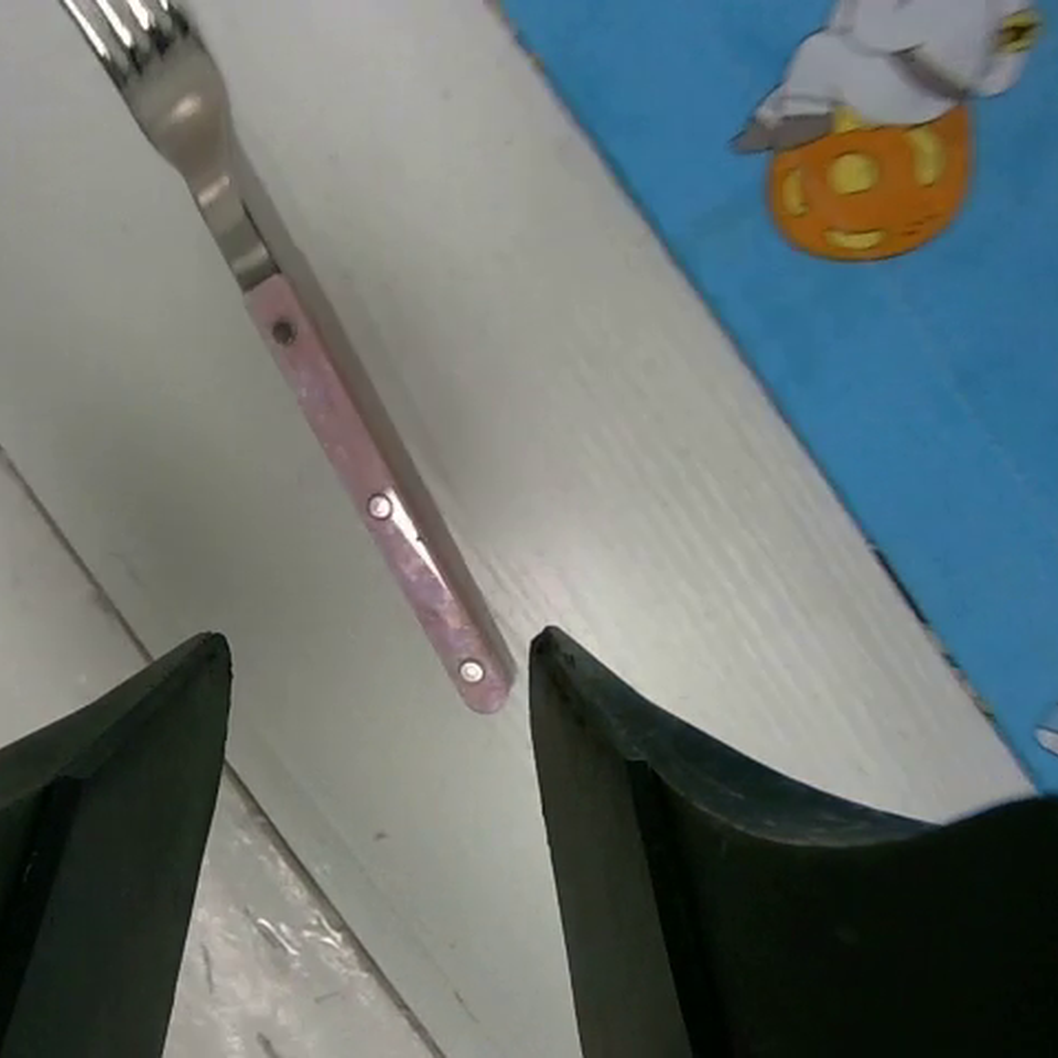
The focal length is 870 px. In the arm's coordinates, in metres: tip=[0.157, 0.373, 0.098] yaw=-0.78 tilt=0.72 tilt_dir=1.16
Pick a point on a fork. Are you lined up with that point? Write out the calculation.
Fork: pixel (338, 430)
Spot straight below the gripper: (470, 559)
Error right in the picture ≈ -0.031 m
Error up in the picture ≈ 0.031 m
Picture right, in the arm's axes = (cos(yaw), sin(yaw)) = (cos(-0.78), sin(-0.78)) = (0.711, -0.703)
Picture up, in the arm's axes = (-sin(yaw), cos(yaw)) = (0.703, 0.711)
Move = error right * picture right + error up * picture up = -0.031 * (0.711, -0.703) + 0.031 * (0.703, 0.711) = (0.000, 0.044) m
New position = tip + move = (0.157, 0.373) + (0.000, 0.044) = (0.157, 0.417) m
Length of the move = sqrt(0.000^2 + 0.044^2) = 0.044 m
Lined up (within 0.02 m)? 0.044 >= 0.02, so no
